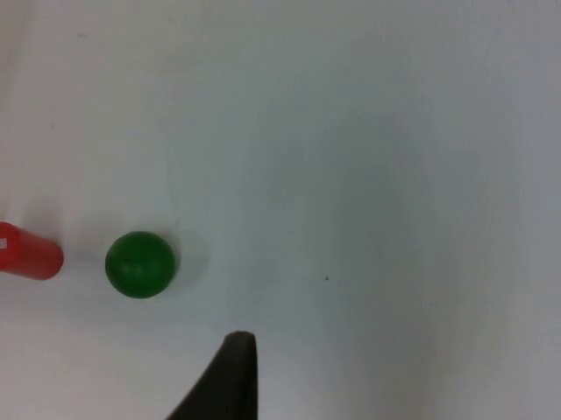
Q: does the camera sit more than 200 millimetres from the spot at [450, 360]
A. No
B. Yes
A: B.
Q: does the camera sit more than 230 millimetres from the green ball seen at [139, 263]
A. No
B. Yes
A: B.
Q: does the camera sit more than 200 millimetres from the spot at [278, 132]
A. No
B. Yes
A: B.
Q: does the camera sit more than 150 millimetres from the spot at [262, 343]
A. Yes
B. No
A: A.
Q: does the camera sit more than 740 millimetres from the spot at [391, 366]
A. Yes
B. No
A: B.
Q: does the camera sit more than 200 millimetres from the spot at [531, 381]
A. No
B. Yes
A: B.
